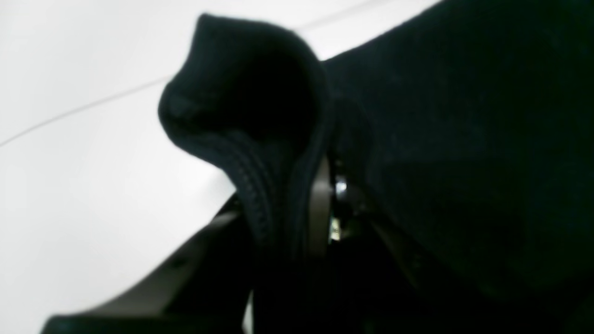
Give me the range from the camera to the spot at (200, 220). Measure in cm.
14.8 centimeters
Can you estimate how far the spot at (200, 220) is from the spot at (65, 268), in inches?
4.6 inches
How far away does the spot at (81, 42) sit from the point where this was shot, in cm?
16.2 centimeters
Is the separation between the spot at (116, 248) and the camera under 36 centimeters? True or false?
True
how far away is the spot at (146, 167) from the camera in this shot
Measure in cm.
15.6 centimeters
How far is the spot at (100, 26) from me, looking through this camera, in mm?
158 millimeters
